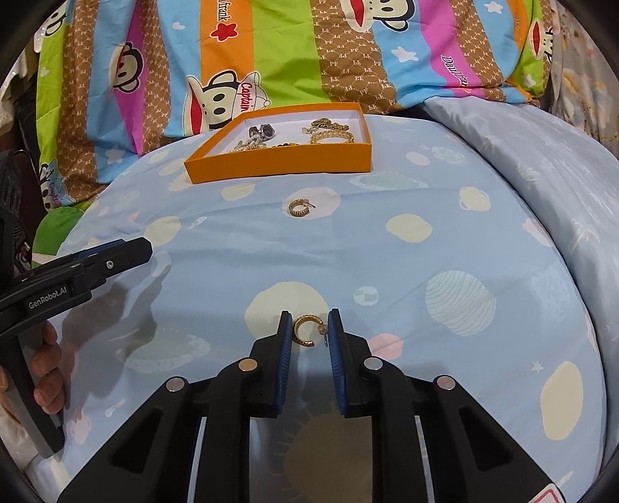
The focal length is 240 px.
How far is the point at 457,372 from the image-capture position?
0.10m

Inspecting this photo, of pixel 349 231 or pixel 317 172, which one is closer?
pixel 349 231

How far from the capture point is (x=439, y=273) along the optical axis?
138 millimetres

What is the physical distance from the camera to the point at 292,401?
0.331 feet

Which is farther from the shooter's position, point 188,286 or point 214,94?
point 214,94

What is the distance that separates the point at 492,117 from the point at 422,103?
0.14m

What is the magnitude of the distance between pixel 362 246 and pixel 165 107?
637 millimetres

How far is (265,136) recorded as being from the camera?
1.025 feet

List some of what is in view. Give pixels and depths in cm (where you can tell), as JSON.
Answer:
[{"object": "orange box", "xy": [279, 164], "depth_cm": 22.8}, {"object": "gold hoop earring", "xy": [304, 330]}, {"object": "loose earring", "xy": [299, 208], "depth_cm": 19.6}, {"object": "blue sheet", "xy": [387, 278], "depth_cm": 14.1}]

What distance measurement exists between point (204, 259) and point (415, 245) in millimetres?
153

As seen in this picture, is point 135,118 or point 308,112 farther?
point 135,118

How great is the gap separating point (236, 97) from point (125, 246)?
47.3 centimetres

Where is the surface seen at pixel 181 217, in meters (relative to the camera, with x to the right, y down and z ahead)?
(-0.129, -0.043, 0.213)

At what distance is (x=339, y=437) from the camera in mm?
87

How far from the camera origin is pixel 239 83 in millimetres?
424

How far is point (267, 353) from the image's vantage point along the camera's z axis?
8.3 cm

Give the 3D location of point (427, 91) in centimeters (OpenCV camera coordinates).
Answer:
(23.4, -33.9, 35.2)

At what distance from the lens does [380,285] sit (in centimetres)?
13.8
